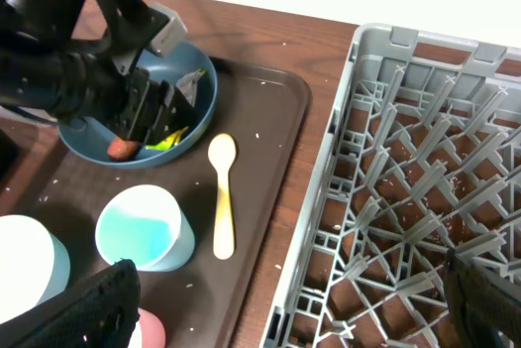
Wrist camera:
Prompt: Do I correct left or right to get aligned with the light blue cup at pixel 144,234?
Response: Left

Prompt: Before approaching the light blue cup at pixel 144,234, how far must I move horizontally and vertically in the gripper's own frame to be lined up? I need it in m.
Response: Left by 0.145m; down by 0.125m

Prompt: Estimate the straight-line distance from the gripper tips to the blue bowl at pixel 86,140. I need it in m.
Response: 0.404m

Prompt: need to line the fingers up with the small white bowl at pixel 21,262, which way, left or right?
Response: Left

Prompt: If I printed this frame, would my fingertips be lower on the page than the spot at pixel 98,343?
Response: No

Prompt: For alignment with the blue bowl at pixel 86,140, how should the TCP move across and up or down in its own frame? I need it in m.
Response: Left by 0.253m; down by 0.065m

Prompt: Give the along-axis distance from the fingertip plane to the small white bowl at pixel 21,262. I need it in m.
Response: 0.201m

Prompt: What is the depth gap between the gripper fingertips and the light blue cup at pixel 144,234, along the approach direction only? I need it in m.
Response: 0.195m

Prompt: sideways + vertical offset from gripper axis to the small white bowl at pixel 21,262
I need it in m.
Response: Left by 0.291m; down by 0.168m

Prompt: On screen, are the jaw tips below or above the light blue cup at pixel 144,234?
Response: Below

